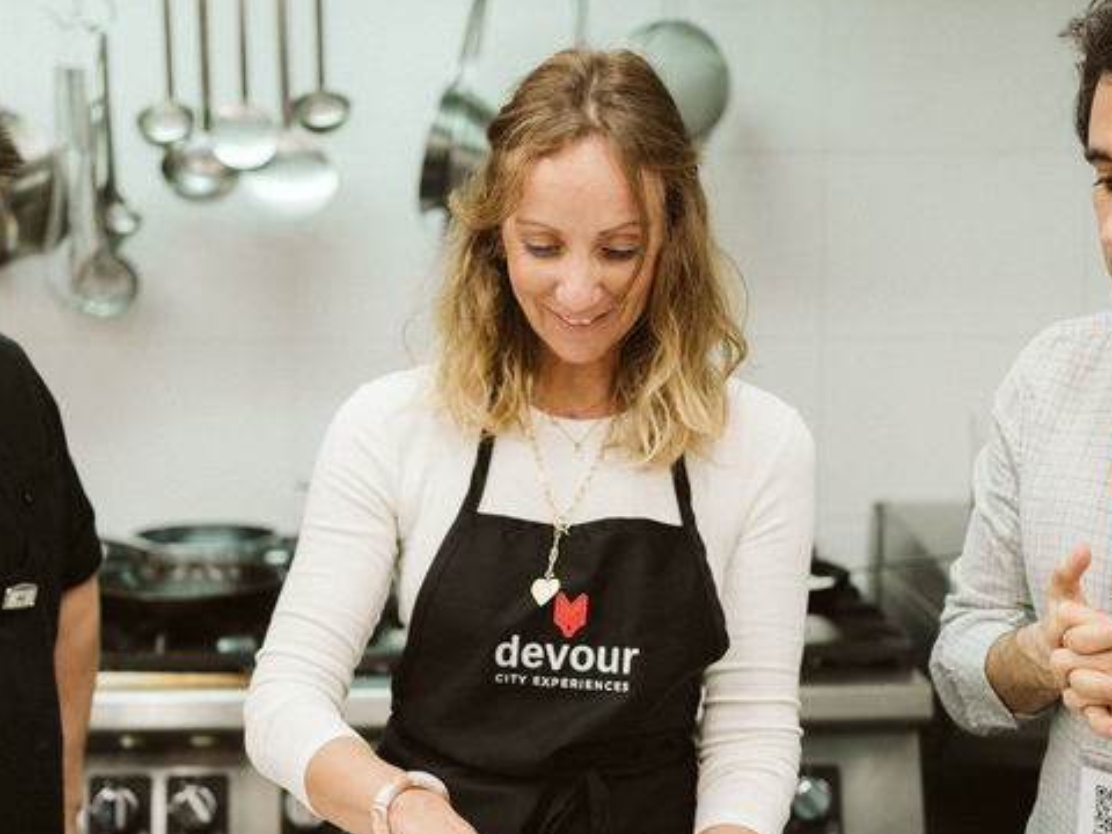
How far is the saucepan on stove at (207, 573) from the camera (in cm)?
249.0
